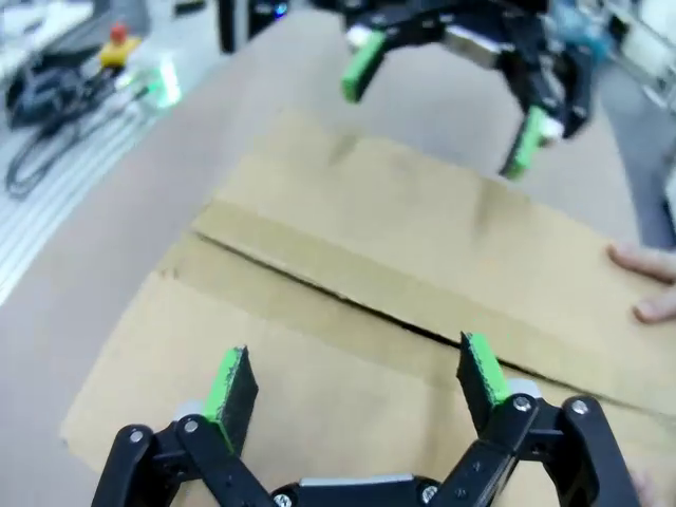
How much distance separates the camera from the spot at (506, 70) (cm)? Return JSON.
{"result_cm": 19.0}
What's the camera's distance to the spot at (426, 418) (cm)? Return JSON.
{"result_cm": 15.1}
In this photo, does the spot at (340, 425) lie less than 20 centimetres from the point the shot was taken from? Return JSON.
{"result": true}
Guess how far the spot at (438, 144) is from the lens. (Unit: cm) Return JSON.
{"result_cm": 41.5}
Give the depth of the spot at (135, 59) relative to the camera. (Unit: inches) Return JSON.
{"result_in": 20.7}
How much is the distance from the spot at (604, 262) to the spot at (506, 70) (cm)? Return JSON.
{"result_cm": 14.2}
